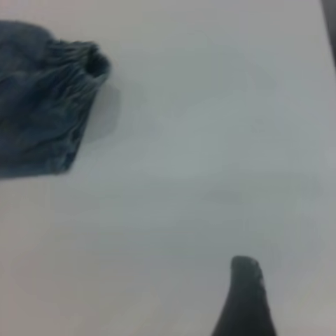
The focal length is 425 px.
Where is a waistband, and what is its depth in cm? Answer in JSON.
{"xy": [76, 70], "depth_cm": 42.2}
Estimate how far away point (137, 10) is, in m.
0.605
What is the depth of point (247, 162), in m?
0.465
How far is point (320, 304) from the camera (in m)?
0.385
